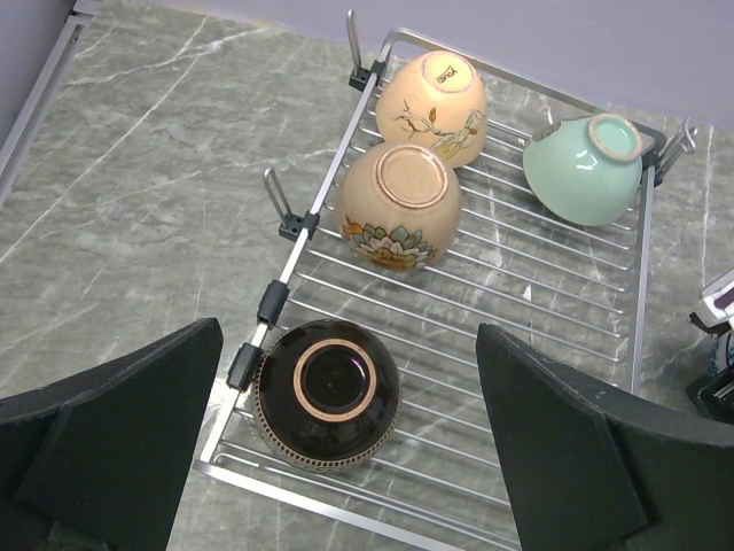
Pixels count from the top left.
> Keeping the tan bowl at pixel (431, 106) where it is, which way must the dish rack at pixel (562, 284) be moved to reach it, right or left?
[A] left
[B] right
A
> The dark patterned bowl at pixel (327, 383) is where the dish rack at pixel (562, 284) needs to go. Does it have to move closer to the camera or farther from the camera?
[A] closer
[B] farther
A
> From the camera's view, to reach the dish rack at pixel (562, 284), which way must the dark patterned bowl at pixel (327, 383) travel horizontally?
[A] right
[B] left
A
> Vertical direction only, in the image: which way is the dark patterned bowl at pixel (327, 383) from the tan bowl at pixel (431, 106), up or down?
[A] down
[B] up
A
> Image-space vertical direction of the dish rack at pixel (562, 284) relative to the tan bowl at pixel (431, 106): up or down?
[A] up
[B] down
B
> Is the measured width of the dark patterned bowl at pixel (327, 383) below 0.13 metres?
[A] No
[B] Yes
B
